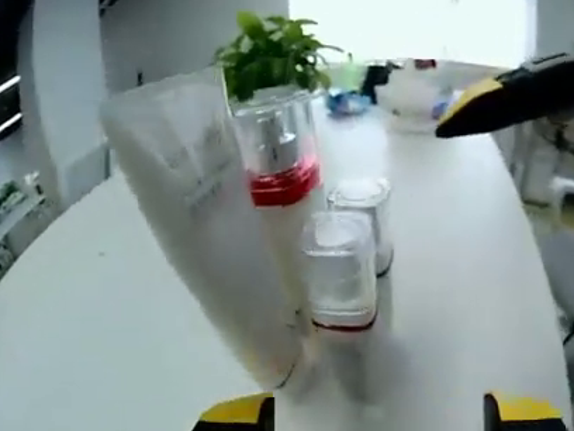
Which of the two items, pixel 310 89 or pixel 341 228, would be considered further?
pixel 310 89

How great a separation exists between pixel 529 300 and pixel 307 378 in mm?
197

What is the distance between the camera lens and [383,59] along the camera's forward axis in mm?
1857

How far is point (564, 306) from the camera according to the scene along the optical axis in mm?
487

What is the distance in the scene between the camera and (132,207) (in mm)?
571

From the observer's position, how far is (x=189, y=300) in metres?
0.282

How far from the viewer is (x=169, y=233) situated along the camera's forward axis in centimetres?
9.3

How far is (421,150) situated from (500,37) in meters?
1.799

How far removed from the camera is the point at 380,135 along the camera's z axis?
633 mm

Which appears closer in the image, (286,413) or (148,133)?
(148,133)

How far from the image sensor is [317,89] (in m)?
0.857

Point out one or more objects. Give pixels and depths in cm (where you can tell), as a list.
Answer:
- table (59, 347)
- tube (207, 227): 10.3 cm

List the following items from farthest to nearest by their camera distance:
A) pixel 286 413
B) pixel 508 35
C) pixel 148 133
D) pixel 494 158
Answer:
pixel 508 35
pixel 494 158
pixel 286 413
pixel 148 133

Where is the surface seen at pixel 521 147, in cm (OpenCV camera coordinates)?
(142.3, -51.9, 143.8)

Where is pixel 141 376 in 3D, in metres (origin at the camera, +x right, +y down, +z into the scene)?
(-0.138, 0.127, 0.212)

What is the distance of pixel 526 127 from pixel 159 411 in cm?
208.0

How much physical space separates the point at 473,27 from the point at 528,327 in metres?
2.153

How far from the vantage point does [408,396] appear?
5.93 inches
